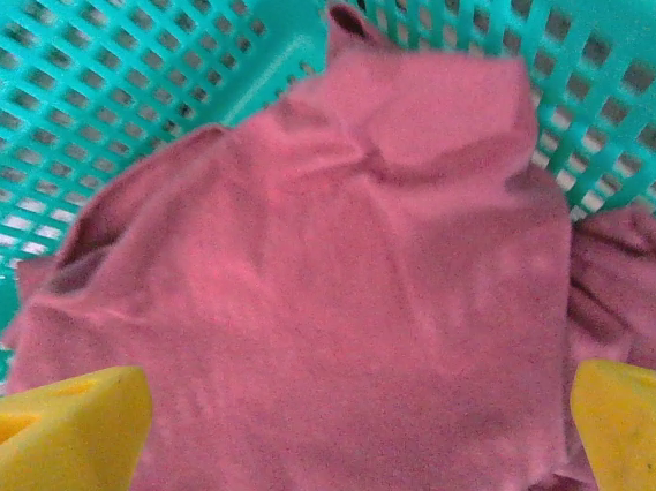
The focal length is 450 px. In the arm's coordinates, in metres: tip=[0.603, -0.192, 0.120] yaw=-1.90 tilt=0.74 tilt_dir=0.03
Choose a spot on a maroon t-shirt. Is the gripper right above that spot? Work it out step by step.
Maroon t-shirt: pixel (333, 285)
Where the gripper would land: (414, 363)
Gap right in the picture ≈ -0.026 m
Gap up in the picture ≈ 0.026 m
Picture right, in the arm's axes = (cos(yaw), sin(yaw)) = (cos(-1.90), sin(-1.90)) = (-0.323, -0.946)
Picture up, in the arm's axes = (-sin(yaw), cos(yaw)) = (0.946, -0.323)
Move = gap right × picture right + gap up × picture up = -0.026 × (-0.323, -0.946) + 0.026 × (0.946, -0.323) = (0.033, 0.016) m
Target = tip + move = (0.603, -0.192) + (0.033, 0.016) = (0.636, -0.176) m
Distance to move = √(0.033² + 0.016²) = 0.037 m
Lined up (within 0.02 m)? 0.037 ≥ 0.02, so no
